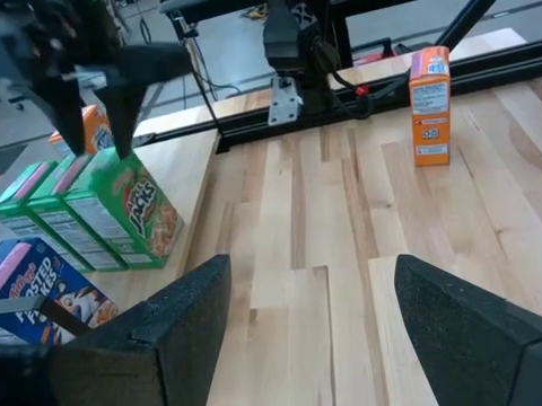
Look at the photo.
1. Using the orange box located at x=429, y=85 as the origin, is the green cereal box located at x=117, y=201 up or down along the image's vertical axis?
Down.
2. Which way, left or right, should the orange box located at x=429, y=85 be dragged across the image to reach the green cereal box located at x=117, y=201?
Left.
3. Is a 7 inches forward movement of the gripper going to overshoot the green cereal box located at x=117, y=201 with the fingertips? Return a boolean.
False
